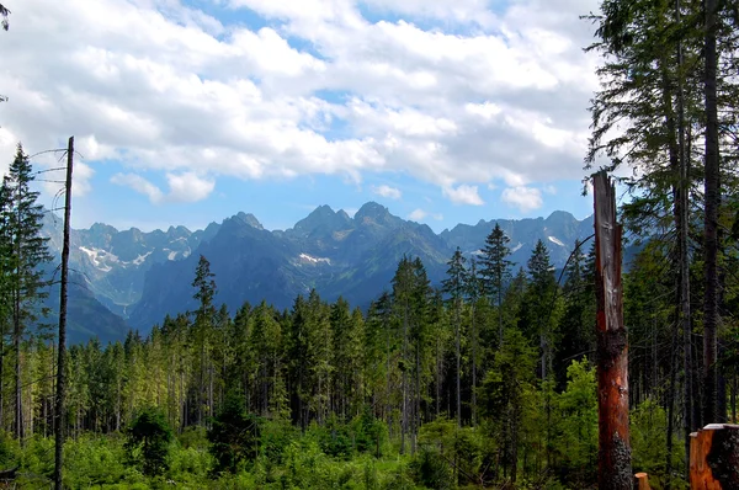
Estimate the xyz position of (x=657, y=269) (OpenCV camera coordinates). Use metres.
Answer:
(8.43, 0.70, 14.48)

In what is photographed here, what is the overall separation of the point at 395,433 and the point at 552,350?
20.5m

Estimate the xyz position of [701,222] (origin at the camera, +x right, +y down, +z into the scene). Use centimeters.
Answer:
(933, -64, 1389)

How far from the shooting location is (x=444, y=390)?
65438mm

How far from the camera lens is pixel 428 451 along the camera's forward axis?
20062 mm

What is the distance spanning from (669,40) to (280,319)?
56147 millimetres

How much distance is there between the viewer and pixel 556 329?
45.9m

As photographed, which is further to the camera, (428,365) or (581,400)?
(428,365)

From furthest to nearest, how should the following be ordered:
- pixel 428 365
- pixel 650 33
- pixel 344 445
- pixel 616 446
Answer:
pixel 428 365 > pixel 344 445 > pixel 650 33 > pixel 616 446

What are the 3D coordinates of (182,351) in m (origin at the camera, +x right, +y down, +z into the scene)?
(-24.56, 14.02, 65.06)

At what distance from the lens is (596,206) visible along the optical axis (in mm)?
5363

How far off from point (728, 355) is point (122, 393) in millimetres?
75385

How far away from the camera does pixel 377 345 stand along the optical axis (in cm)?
4625

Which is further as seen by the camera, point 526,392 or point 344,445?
point 344,445

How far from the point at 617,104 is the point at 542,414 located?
13.4 meters

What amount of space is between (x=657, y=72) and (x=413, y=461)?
55.7ft

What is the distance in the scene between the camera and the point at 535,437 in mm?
21828

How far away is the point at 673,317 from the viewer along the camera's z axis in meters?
15.6

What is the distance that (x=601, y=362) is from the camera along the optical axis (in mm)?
5391

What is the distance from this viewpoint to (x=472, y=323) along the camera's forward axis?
45.1 meters

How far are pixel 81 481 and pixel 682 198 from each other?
2483 cm

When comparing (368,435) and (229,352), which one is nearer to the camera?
(368,435)

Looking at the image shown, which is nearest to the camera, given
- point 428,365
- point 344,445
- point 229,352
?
point 344,445
